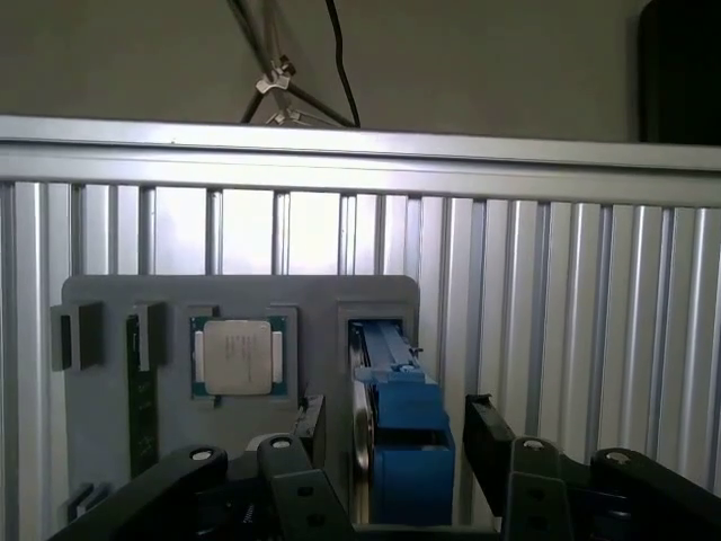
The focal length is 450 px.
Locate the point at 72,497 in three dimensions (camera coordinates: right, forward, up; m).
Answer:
(-0.163, 0.250, -0.125)

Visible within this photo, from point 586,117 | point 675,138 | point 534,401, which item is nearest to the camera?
point 534,401

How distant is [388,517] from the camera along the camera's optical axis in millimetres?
115

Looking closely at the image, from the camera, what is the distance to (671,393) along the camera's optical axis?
29.0cm

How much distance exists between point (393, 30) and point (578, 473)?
118.0cm

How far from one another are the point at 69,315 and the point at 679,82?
1.276 meters

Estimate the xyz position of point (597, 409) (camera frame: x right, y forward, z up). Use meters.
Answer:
(0.155, 0.289, -0.087)

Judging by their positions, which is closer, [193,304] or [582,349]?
[193,304]

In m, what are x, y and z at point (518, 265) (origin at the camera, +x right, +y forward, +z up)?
(0.101, 0.284, 0.007)

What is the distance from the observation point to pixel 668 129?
1.014 m

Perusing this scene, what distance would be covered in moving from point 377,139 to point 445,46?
97.3cm

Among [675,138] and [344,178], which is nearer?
[344,178]

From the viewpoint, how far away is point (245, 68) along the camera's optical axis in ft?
3.524

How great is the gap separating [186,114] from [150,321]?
0.975 m

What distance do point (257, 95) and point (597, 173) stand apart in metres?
0.653

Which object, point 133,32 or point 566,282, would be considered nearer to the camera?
point 566,282

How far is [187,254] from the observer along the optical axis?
26.8 centimetres

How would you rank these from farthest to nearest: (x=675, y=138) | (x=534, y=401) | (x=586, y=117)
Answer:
(x=586, y=117) > (x=675, y=138) > (x=534, y=401)

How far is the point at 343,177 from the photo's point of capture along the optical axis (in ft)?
0.900

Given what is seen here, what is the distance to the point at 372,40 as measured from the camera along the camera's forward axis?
3.572 ft

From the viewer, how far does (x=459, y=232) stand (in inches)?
11.08

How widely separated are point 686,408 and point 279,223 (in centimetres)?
29.0

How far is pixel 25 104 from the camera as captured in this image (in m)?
1.054
